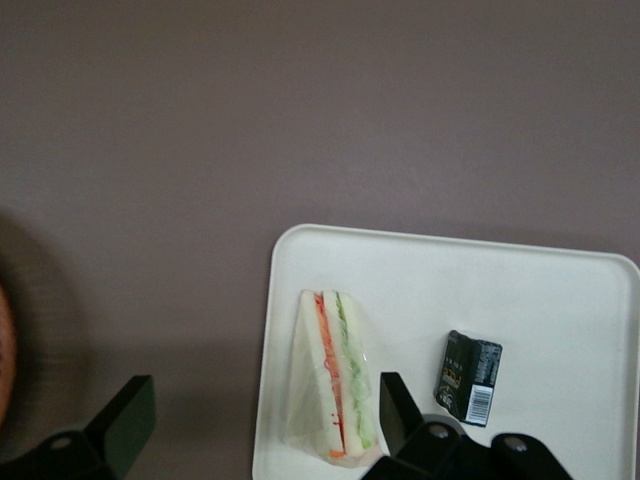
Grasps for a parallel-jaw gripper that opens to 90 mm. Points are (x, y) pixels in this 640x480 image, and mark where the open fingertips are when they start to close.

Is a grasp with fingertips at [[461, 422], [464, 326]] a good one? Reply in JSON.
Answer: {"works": true}

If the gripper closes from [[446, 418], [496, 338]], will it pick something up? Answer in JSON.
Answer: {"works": true}

